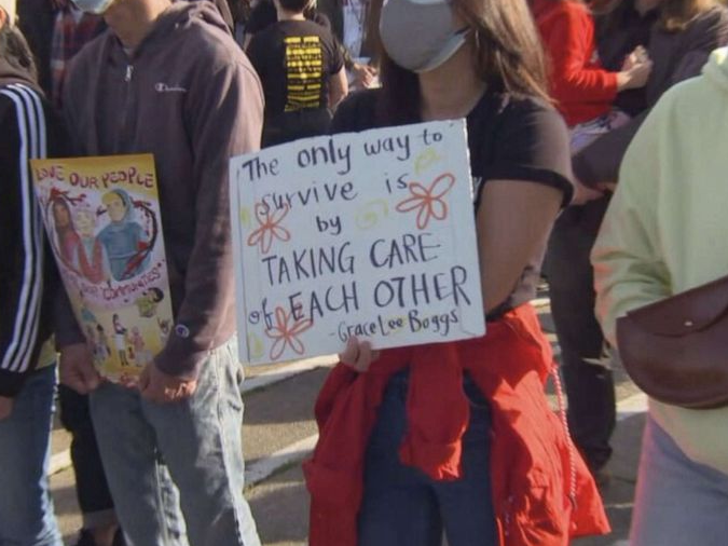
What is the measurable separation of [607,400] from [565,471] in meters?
1.78

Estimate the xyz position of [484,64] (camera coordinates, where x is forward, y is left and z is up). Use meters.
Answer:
(2.38, -0.24, 0.42)

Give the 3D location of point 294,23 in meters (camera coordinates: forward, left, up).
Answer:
(6.62, 0.39, 1.40)

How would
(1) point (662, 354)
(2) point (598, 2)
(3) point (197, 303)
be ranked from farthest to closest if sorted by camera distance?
(2) point (598, 2), (3) point (197, 303), (1) point (662, 354)

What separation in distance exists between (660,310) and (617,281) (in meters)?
0.18

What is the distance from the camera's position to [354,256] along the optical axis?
2335 mm

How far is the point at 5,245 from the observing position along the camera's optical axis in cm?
290

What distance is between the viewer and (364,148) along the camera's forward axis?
2324 mm

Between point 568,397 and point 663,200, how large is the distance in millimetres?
2134

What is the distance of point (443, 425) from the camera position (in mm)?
2304

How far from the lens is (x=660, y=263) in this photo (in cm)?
229

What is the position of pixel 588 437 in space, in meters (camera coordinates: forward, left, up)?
(4.17, -0.79, -0.58)

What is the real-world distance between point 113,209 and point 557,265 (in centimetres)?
176

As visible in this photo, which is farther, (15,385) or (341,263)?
(15,385)

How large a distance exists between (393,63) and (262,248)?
0.49 m

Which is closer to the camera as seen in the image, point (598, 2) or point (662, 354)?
point (662, 354)

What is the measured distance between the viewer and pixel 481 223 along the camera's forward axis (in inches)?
91.7

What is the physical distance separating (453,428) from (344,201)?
19.5 inches

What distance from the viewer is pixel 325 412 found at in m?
2.50

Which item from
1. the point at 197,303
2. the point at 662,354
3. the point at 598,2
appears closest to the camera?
the point at 662,354

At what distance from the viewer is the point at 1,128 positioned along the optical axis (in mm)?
2846

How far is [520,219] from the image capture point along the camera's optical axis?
2293 mm
